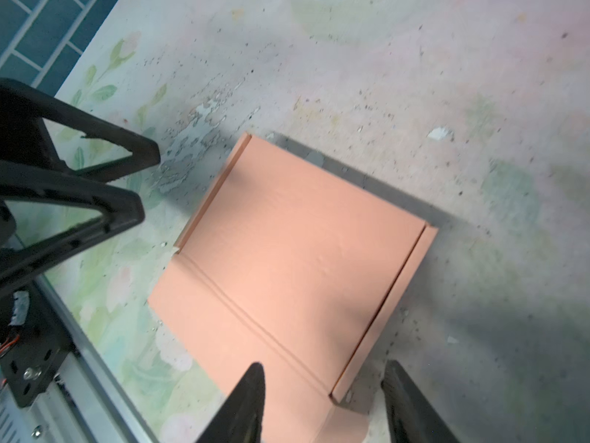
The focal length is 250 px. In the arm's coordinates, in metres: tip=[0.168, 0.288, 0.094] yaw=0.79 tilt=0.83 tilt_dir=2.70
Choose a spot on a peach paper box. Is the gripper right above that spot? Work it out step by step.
Peach paper box: pixel (283, 282)
Where the gripper would land: (345, 357)
Gap right in the picture ≈ -0.037 m
Gap up in the picture ≈ 0.038 m
Picture right, in the arm's axes = (cos(yaw), sin(yaw)) = (cos(0.79), sin(0.79)) = (0.704, 0.710)
Picture up, in the arm's axes = (-sin(yaw), cos(yaw)) = (-0.710, 0.704)
Move = gap right × picture right + gap up × picture up = -0.037 × (0.704, 0.710) + 0.038 × (-0.710, 0.704) = (-0.053, 0.000) m
Goal = tip + move = (0.168, 0.288) + (-0.053, 0.000) = (0.115, 0.288) m
Distance to move = √((-0.053)² + 0.000²) = 0.053 m
Lined up (within 0.02 m)? 0.053 ≥ 0.02, so no
